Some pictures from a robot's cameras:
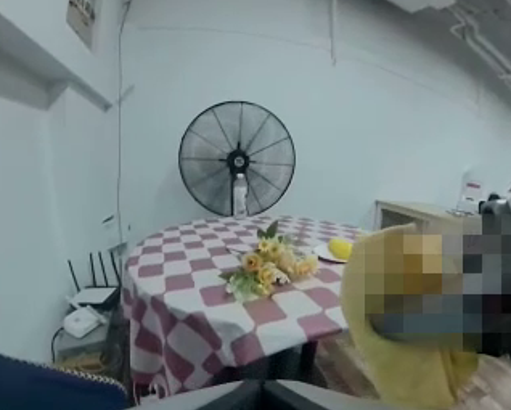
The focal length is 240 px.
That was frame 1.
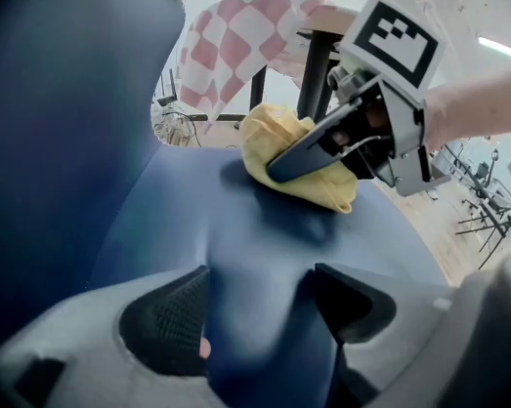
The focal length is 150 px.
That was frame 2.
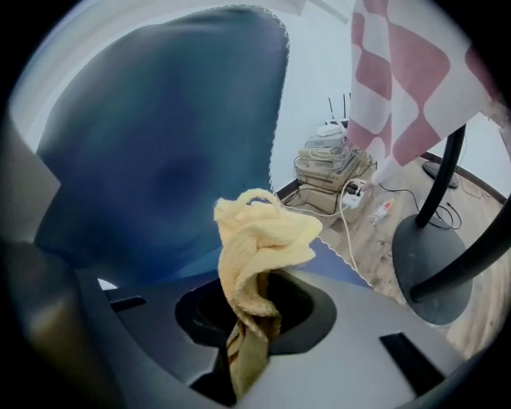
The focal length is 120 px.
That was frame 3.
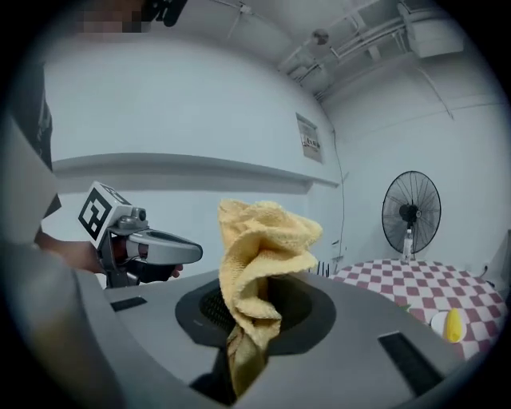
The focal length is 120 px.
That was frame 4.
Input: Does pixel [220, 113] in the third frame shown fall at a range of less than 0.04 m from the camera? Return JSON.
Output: {"estimate": false}
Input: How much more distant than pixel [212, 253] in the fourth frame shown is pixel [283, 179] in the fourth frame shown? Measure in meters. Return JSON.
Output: {"estimate_m": 0.41}
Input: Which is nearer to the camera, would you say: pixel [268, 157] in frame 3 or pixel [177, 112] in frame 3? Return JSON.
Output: {"estimate": "pixel [177, 112] in frame 3"}
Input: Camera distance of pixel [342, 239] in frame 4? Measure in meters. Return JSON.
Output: {"estimate_m": 1.60}
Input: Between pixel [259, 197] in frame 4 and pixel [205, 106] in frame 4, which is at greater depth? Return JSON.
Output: {"estimate": "pixel [259, 197] in frame 4"}
